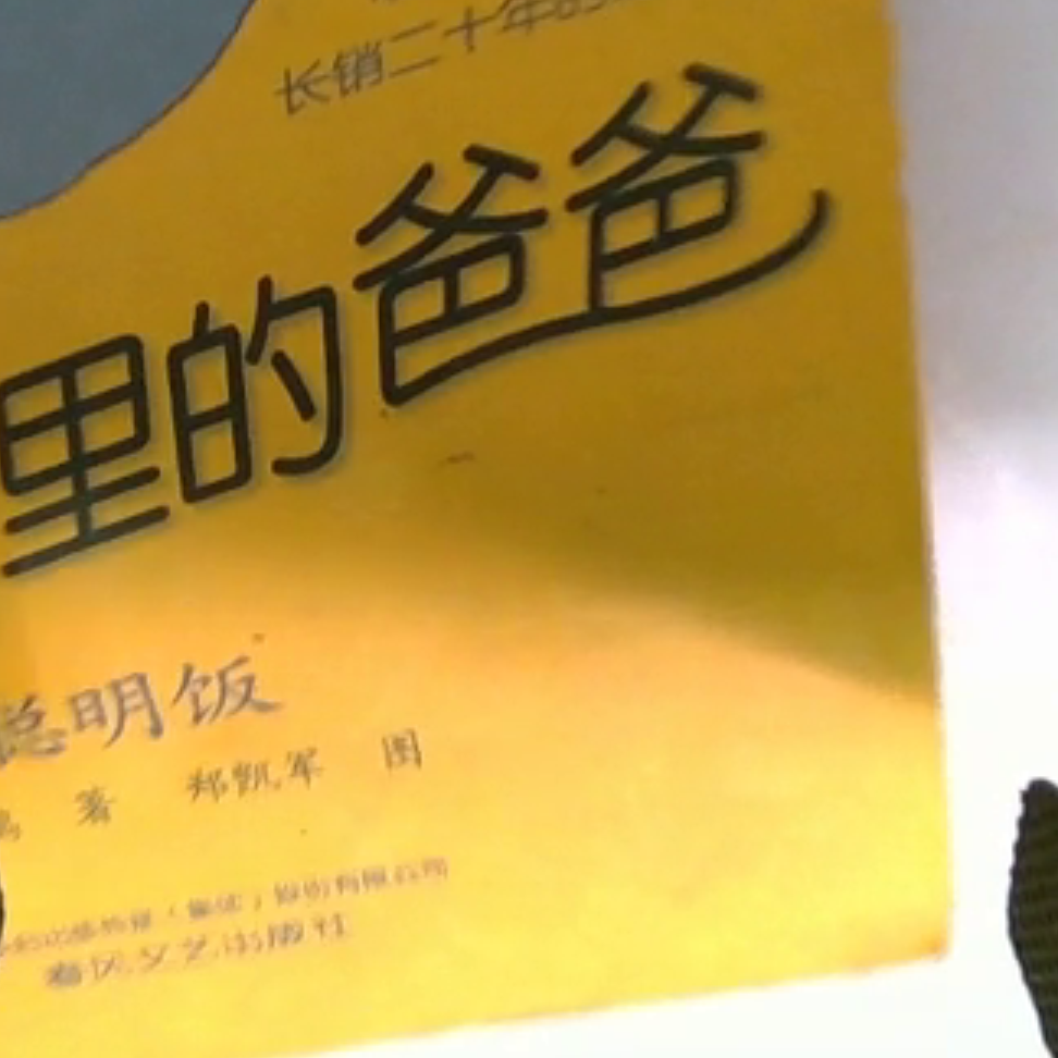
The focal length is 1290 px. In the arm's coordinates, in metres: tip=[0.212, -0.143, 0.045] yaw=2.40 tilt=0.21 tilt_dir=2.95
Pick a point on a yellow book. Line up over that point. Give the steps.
Yellow book: pixel (416, 422)
Going straight down, the gripper lands at: (467, 742)
Offset right in the picture ≈ -0.003 m
Offset up in the picture ≈ 0.028 m
Picture right, in the arm's axes = (cos(yaw), sin(yaw)) = (cos(2.40), sin(2.40)) = (-0.737, 0.675)
Picture up, in the arm's axes = (-sin(yaw), cos(yaw)) = (-0.675, -0.737)
Move = offset right * picture right + offset up * picture up = -0.003 * (-0.737, 0.675) + 0.028 * (-0.675, -0.737) = (-0.017, -0.023) m
Target = tip + move = (0.212, -0.143) + (-0.017, -0.023) = (0.195, -0.166) m
Length of the move = sqrt((-0.017)^2 + (-0.023)^2) = 0.029 m
Lined up already (within 0.02 m)? 0.029 >= 0.02, so no
